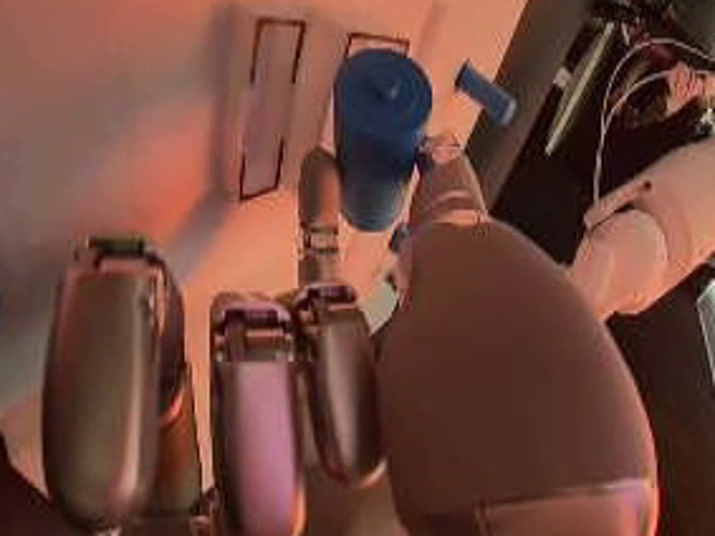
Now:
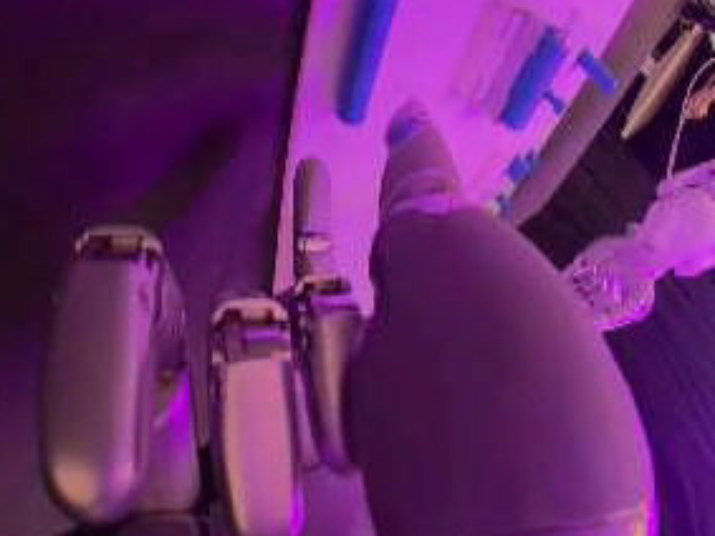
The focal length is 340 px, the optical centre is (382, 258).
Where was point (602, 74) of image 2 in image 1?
[497, 99]
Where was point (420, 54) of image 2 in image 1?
[105, 166]
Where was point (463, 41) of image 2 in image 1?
[197, 114]
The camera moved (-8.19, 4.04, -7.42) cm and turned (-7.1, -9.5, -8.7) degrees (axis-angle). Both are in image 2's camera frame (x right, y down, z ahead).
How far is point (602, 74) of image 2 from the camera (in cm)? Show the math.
In image 1: (497, 99)
Lens distortion: too large to triangulate
Depth ≈ 25.5 cm
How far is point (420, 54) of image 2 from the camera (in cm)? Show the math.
In image 1: (105, 166)
Lens distortion: too large to triangulate
Depth ≈ 16.1 cm
